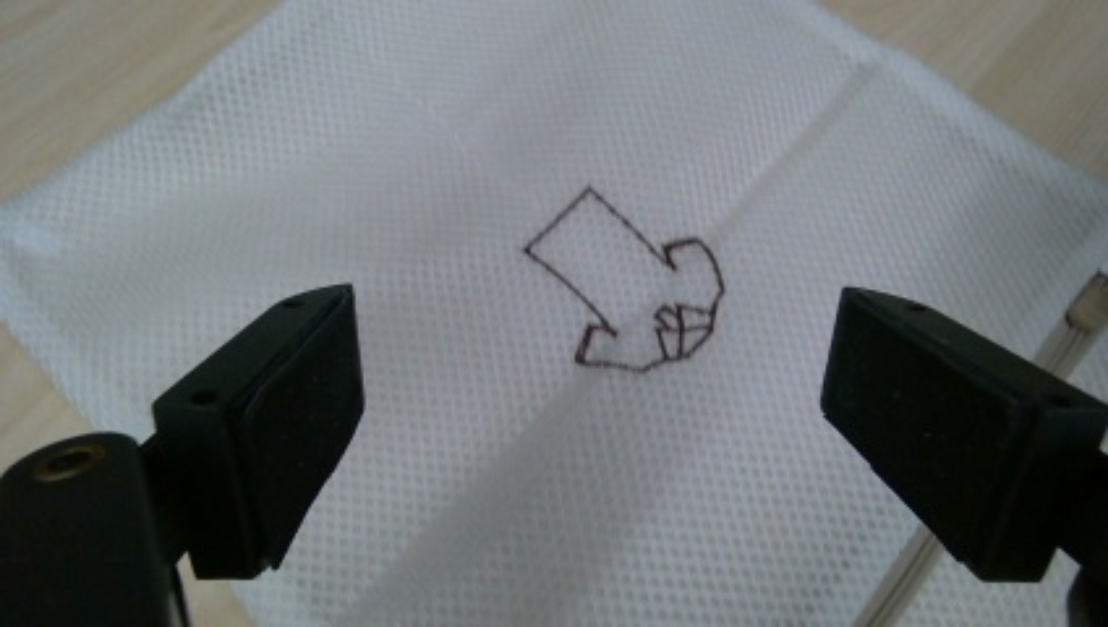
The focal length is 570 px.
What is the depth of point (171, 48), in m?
0.227
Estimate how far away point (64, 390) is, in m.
0.185
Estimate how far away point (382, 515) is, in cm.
17.7
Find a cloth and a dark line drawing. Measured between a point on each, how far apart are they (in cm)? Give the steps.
Cloth: at (597, 184), depth ≈ 21.4 cm
Dark line drawing: at (589, 223), depth ≈ 20.9 cm
Offset in the image plane ≈ 1.6 cm
Depth offset = 21.4 − 20.9 = 0.5 cm
Total distance = √(offset in the image plane² + depth offset²) = √(1.6² + 0.5²) = 1.7 cm
